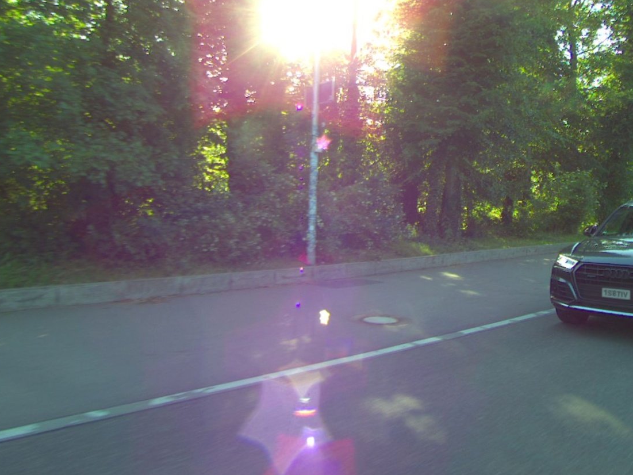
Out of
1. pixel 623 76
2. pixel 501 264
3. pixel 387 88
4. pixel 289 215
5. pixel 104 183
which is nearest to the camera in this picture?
pixel 104 183

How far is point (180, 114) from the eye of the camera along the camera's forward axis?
39.3 feet

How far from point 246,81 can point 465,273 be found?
24.4 feet

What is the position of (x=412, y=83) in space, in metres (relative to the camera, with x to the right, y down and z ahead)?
(2.82, -4.37, 16.73)

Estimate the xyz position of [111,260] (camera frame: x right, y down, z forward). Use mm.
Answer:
(-3533, 383, 9760)

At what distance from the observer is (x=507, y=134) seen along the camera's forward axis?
20.0 metres

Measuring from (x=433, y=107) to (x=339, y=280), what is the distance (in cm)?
717

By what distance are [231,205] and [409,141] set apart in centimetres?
874

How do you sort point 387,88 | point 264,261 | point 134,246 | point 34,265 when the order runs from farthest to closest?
1. point 387,88
2. point 264,261
3. point 134,246
4. point 34,265

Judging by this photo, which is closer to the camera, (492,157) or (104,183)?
(104,183)

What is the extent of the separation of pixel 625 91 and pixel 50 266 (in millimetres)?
32356

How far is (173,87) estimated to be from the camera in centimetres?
1141

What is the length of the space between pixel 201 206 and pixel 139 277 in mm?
2840

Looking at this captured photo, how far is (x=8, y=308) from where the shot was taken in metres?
7.95

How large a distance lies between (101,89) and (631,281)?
26.5 feet

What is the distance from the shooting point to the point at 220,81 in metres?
14.8

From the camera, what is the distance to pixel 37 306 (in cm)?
820

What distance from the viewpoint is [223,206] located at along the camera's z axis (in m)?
11.0

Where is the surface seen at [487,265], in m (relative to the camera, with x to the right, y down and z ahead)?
(4.46, 0.71, 15.16)

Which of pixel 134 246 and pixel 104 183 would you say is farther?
pixel 134 246

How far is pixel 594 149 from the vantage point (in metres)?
31.8

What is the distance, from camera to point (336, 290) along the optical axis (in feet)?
34.1

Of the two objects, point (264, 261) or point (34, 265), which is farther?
point (264, 261)
